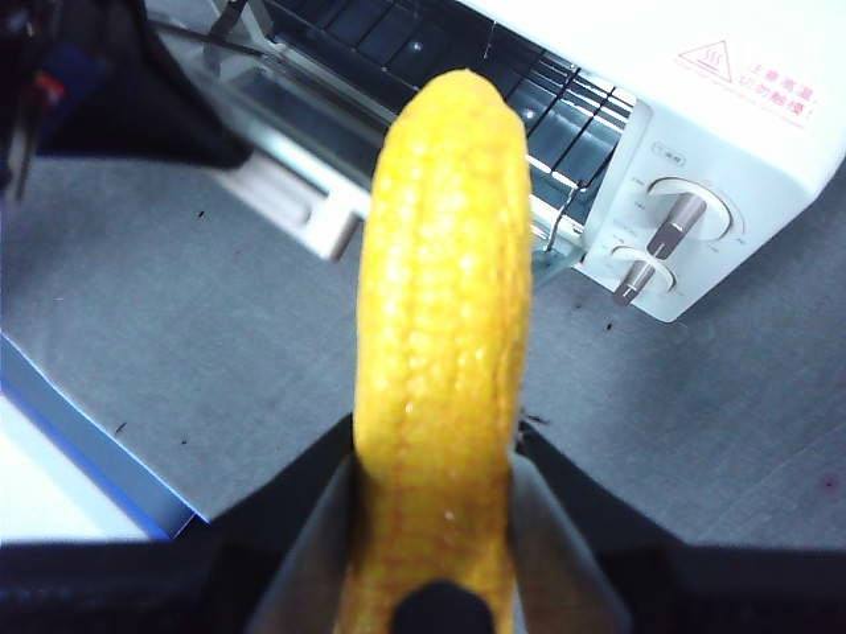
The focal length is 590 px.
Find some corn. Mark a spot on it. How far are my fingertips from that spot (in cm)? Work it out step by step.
Where the fingertips would meet: pixel (432, 430), depth ≈ 13.4 cm
Corn: pixel (444, 284), depth ≈ 9.9 cm
Forward = object depth - fingertip depth = 9.9 - 13.4 = -3.5 cm
Right of the fingertips ≈ 0.2 cm
Down from the fingertips ≈ -3.1 cm
Straight-line distance = √(forward² + right² + down²) = √((-3.5)² + 0.2² + (-3.1)²) = 4.7 cm
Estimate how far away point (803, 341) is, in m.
0.38
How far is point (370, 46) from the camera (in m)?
0.43
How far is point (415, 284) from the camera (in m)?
0.10
